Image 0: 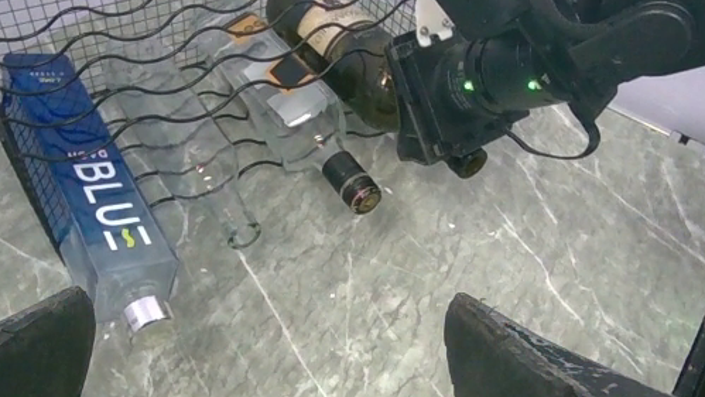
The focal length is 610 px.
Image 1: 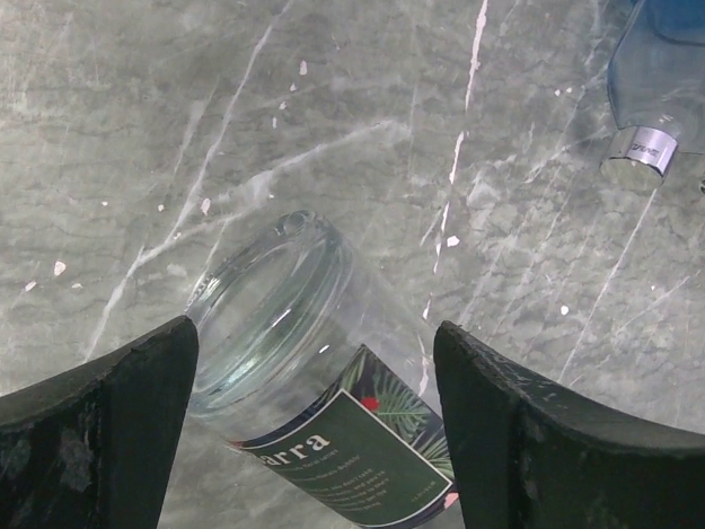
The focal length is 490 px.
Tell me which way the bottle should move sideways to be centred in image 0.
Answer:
Right
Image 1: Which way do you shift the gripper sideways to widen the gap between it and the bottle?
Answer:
Left
